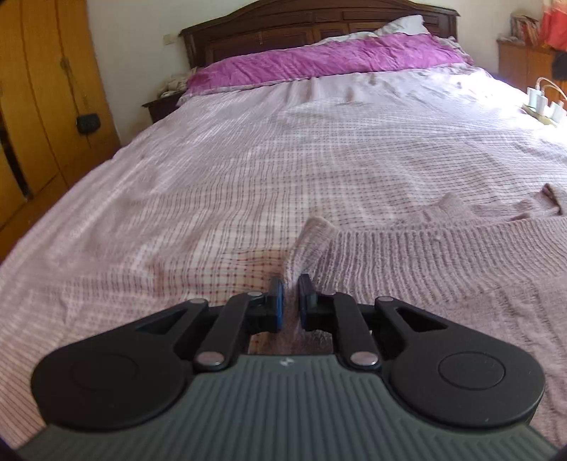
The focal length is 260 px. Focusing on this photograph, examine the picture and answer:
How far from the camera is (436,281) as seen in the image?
13.4cm

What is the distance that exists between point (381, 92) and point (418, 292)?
0.72m

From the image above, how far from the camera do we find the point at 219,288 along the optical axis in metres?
0.17

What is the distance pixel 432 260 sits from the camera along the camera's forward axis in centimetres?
14.6

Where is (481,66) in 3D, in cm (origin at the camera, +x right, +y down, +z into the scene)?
(164.5, -129.2, 149.0)

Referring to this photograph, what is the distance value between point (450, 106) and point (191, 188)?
604 mm

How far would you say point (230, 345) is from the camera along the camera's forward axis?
0.06m

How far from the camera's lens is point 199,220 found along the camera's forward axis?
0.25 metres

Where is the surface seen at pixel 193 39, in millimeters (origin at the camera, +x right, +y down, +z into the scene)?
(-697, -1322, 1535)

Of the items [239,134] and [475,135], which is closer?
[475,135]

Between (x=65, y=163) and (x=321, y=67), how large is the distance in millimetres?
1828

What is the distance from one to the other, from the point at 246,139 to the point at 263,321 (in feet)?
1.36

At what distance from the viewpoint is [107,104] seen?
1791 millimetres

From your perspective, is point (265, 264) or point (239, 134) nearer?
point (265, 264)

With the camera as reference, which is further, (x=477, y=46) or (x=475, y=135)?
(x=477, y=46)

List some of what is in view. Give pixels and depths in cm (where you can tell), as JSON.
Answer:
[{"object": "pale pink knitted sweater", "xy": [443, 255], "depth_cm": 14.7}, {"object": "checked bedspread", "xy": [283, 159], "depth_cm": 34.1}, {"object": "wooden wardrobe", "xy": [42, 106]}]

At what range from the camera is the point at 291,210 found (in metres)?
0.24

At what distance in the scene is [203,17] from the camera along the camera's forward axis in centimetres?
145.6
